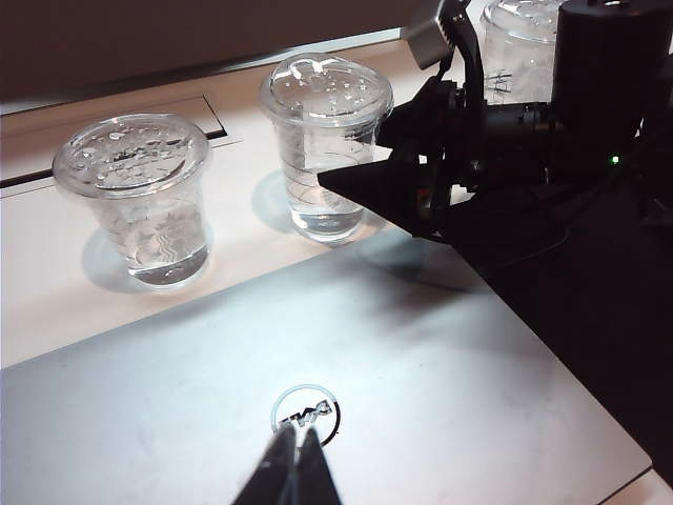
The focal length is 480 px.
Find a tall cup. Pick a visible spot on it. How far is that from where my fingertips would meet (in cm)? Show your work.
Where the fingertips would meet: at (298, 445), depth ≈ 9.5 cm
Tall cup: at (326, 102), depth ≈ 32.5 cm
Forward = object depth - fingertip depth = 32.5 - 9.5 = 23.0 cm
Right of the fingertips ≈ -0.4 cm
Down from the fingertips ≈ -14.1 cm
Total distance = √(forward² + right² + down²) = √(23.0² + (-0.4)² + (-14.1)²) = 27.0 cm
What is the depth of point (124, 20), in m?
0.52
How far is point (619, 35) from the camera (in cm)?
24.9
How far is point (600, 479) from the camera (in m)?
0.26
